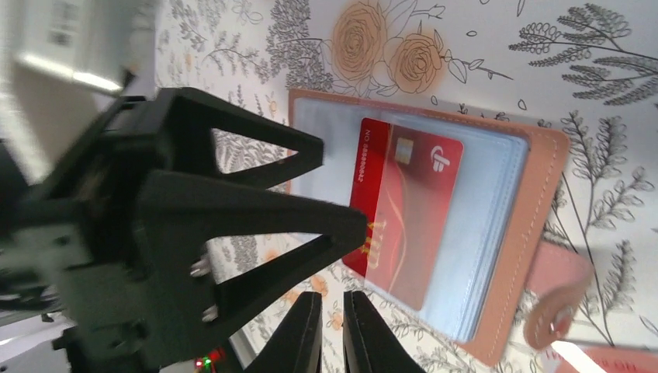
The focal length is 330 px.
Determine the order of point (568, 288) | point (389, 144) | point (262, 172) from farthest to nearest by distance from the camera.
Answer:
point (262, 172) > point (389, 144) > point (568, 288)

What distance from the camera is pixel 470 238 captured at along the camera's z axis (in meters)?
0.140

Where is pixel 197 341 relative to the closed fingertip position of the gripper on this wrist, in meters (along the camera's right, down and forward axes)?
(-0.048, 0.019, 0.020)

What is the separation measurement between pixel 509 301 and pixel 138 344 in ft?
0.458

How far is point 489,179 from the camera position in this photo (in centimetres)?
13.0

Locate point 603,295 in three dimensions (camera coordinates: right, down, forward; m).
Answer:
(0.094, 0.037, 0.114)

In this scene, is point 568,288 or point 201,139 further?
point 201,139

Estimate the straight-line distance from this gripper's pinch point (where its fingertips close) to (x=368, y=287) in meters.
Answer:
0.093

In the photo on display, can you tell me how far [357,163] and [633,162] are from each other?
109 millimetres

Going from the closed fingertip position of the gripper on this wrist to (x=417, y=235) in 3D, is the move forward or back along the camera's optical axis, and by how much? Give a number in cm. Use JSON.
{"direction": "forward", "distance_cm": 6.1}

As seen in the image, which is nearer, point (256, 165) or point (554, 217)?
point (554, 217)

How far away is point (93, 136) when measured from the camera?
0.118m

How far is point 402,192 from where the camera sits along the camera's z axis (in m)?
0.158

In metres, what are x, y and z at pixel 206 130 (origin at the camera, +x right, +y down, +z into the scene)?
(-0.062, -0.029, 0.165)

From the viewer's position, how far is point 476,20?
0.430 feet

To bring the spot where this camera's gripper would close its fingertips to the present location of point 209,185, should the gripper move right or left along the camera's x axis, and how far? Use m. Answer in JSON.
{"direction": "left", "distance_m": 0.039}

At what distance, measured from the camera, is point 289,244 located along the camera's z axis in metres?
0.263

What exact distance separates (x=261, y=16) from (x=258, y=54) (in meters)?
0.027

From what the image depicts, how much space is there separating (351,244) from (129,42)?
4.24 inches

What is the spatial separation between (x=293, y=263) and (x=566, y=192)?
0.103 metres

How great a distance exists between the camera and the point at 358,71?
0.182 meters

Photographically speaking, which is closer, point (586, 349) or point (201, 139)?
point (586, 349)

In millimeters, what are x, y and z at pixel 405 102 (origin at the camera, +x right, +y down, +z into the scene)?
(36, -42, 162)

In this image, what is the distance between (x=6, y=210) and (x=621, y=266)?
20.1 cm

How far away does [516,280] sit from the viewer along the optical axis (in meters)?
0.130

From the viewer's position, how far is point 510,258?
0.426 ft

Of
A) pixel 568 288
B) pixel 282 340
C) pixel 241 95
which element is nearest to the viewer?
pixel 282 340
